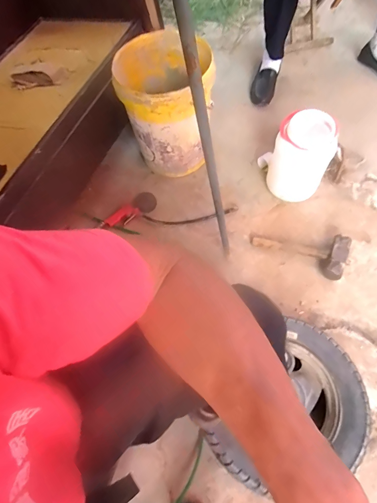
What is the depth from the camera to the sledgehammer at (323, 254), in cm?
97.3
